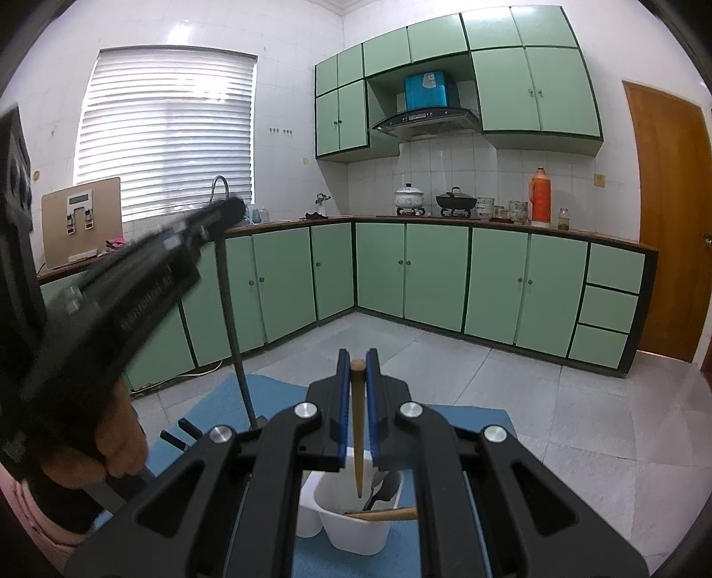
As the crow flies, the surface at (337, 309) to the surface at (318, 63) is 8 ft.
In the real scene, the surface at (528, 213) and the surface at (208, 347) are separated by 7 ft, point to point.
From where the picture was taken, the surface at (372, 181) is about 8 ft away.
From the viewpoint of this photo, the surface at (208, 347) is 4 ft away.
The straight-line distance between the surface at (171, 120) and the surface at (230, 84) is 2 ft.
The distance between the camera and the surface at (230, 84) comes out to 5 ft.
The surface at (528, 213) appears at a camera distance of 4 ft.
